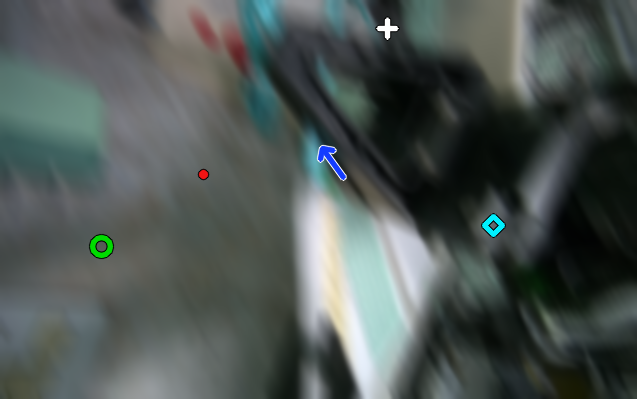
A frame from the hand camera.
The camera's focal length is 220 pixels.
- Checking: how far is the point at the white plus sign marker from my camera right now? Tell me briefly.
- About 70.8 centimeters from the camera.
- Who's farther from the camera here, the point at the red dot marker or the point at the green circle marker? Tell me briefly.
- the point at the red dot marker
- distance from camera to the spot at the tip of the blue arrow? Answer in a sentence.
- The camera is 9.0 centimeters from the spot at the tip of the blue arrow.
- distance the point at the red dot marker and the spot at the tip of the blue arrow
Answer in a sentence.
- It's about 12.6 centimeters.
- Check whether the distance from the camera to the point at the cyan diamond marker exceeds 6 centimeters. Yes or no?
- Yes
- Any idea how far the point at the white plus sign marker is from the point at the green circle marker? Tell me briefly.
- Estimated: 87.0 centimeters.
